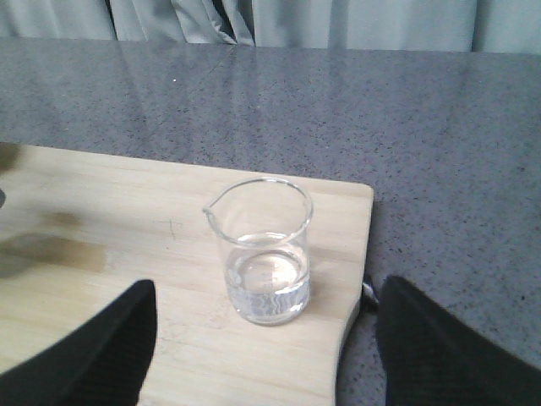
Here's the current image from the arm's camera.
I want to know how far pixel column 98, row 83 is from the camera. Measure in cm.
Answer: About 52.5 cm from the camera.
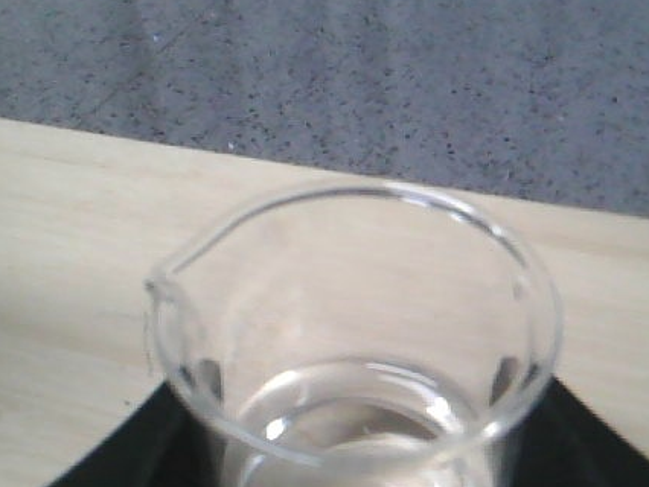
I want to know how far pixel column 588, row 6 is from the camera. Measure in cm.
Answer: About 33.4 cm from the camera.
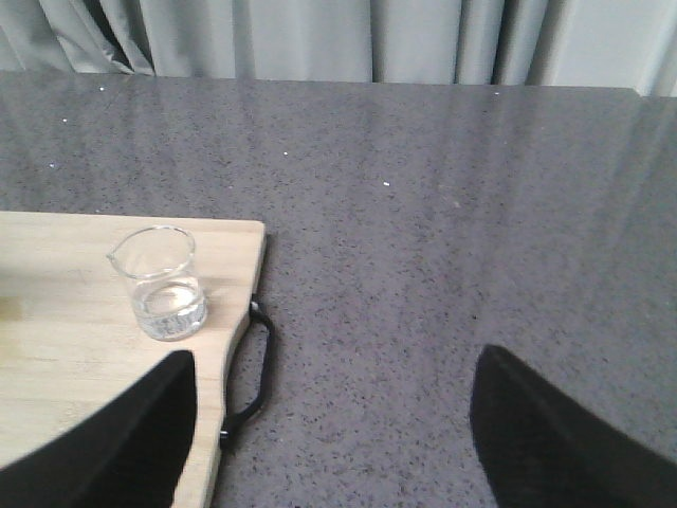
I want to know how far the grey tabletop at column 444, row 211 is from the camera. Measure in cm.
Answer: About 48.4 cm from the camera.
